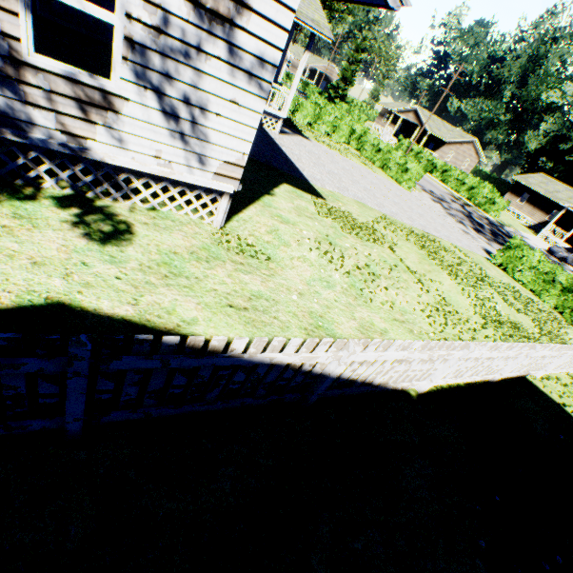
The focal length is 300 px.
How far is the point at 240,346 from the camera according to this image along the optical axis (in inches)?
104

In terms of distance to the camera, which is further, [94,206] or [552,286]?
[552,286]

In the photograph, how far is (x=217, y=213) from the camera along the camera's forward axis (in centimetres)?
624

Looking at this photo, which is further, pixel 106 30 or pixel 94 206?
pixel 106 30

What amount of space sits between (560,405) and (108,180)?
432 inches

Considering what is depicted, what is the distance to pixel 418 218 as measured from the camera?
17550mm

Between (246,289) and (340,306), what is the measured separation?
6.93 feet

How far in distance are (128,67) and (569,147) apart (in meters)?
70.7

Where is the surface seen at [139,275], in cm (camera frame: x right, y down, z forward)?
(-213, -16, 441)

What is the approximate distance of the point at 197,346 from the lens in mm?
2446

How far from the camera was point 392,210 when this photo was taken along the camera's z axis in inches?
601

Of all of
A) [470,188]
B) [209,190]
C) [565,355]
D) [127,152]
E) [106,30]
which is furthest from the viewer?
[470,188]

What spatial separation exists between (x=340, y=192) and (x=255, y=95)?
7.99 meters

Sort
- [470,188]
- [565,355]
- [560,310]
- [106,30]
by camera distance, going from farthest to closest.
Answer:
[470,188] > [560,310] > [106,30] > [565,355]

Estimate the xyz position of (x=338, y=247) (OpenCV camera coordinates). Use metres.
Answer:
(1.29, -0.96, 7.61)

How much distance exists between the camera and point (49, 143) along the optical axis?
4368 millimetres

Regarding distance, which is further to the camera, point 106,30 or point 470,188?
point 470,188

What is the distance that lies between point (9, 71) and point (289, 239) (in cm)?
491

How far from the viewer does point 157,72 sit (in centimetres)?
433

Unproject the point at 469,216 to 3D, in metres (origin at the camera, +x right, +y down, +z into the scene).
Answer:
(17.93, -6.84, 29.93)

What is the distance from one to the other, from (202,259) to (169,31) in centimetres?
313

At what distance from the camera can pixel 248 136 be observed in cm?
534

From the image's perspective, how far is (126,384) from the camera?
8.09ft
